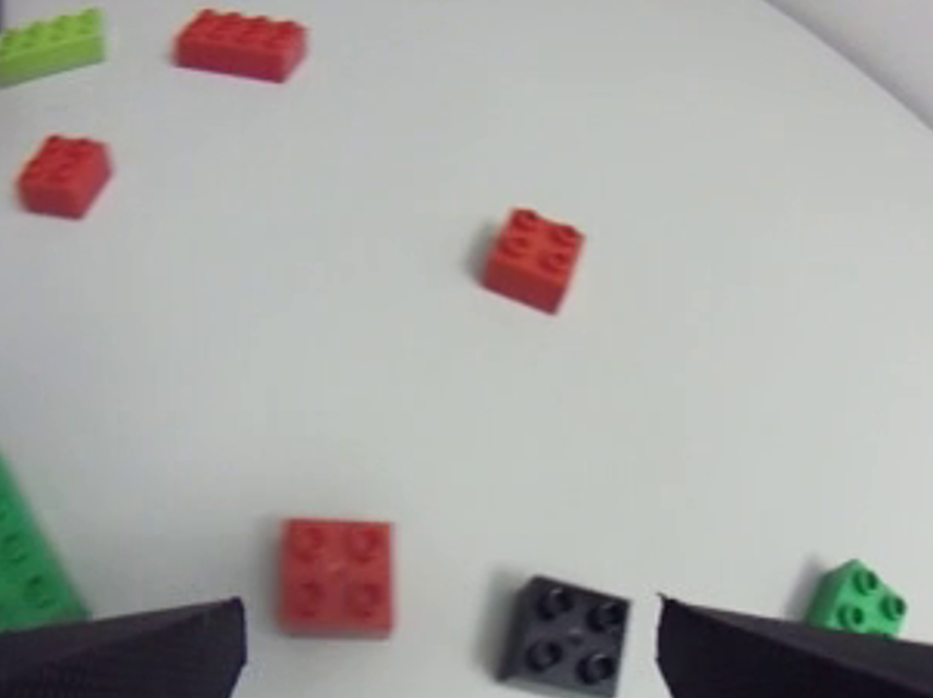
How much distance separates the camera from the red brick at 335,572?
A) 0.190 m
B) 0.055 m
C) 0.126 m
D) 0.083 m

A) 0.190 m

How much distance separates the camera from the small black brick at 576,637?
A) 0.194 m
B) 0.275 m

A) 0.194 m

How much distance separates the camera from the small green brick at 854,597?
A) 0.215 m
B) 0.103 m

A) 0.215 m

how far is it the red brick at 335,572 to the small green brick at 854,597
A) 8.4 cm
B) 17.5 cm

B) 17.5 cm

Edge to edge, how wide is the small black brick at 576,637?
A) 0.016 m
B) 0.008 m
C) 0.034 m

C) 0.034 m

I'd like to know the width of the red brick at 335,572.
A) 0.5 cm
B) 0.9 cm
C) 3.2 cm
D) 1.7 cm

C) 3.2 cm

